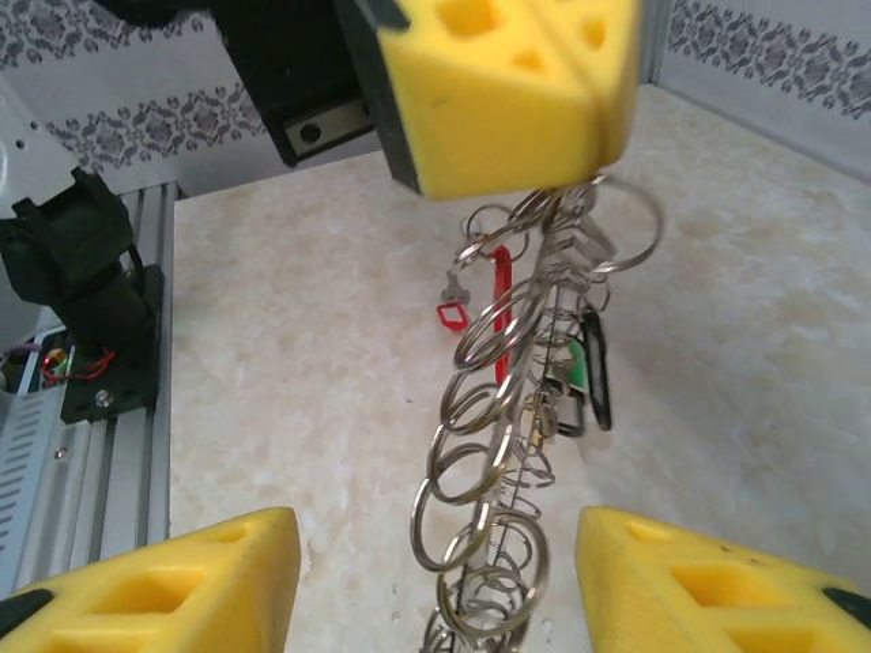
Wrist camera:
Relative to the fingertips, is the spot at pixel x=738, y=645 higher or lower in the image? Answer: Lower.
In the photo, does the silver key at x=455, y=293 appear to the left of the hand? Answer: No.
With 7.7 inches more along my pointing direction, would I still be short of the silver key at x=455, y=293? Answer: Yes.
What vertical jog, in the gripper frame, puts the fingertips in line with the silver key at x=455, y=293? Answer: 4.2 inches down.
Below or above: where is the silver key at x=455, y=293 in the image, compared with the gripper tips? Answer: Above.
